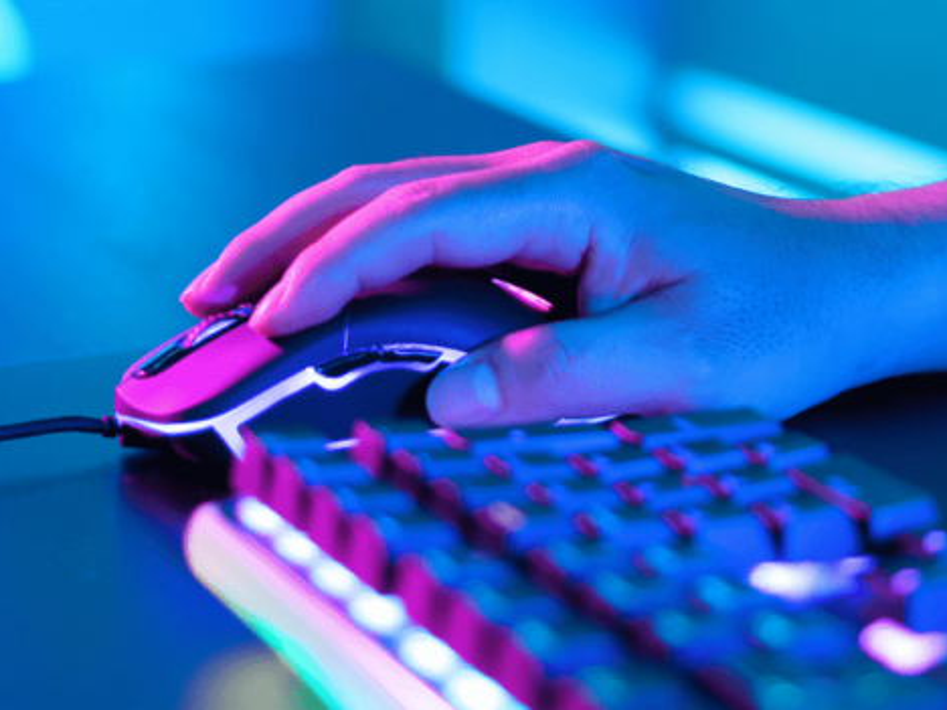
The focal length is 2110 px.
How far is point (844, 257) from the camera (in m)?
0.577
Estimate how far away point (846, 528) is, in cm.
42.6
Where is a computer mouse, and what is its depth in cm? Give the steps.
Pixel: (312, 367)
Edge pixels: (122, 417), (549, 304)
Apparent size = √((549 − 122)² + (417 − 304)²) = 442 px
True size ≈ 11.0 cm
Distance from the camera = focal length × true size ÷ apparent size = 2110 × 11.0 ÷ 442 = 52.5 cm
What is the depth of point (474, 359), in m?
0.535
